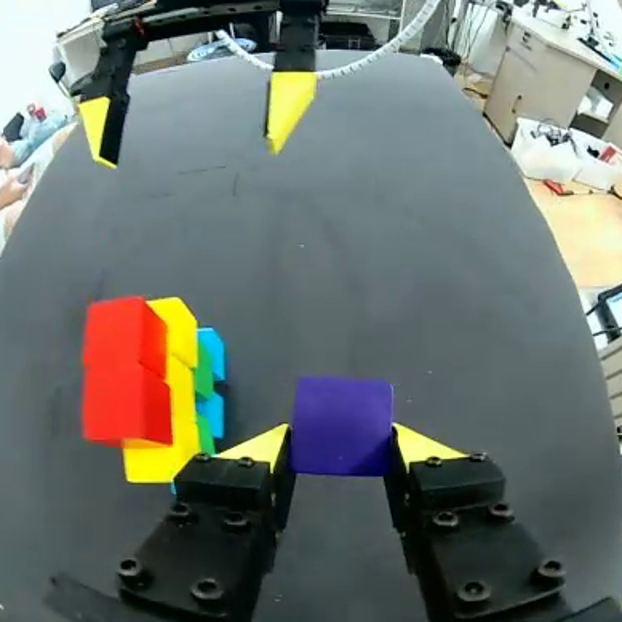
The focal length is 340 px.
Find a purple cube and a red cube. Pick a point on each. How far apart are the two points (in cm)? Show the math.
Purple cube: pixel (342, 421), depth ~ 10.0 cm
Red cube: pixel (125, 402), depth ~ 10.8 cm
Gap in the image plane ~ 8.4 cm
Depth gap = 10.8 - 10.0 = 0.8 cm
Total distance = sqrt(gap in the image plane**2 + depth gap**2) = sqrt(8.4**2 + 0.8**2) = 8.4 cm
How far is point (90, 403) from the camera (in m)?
0.10
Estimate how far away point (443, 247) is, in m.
0.30
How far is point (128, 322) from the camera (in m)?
0.12
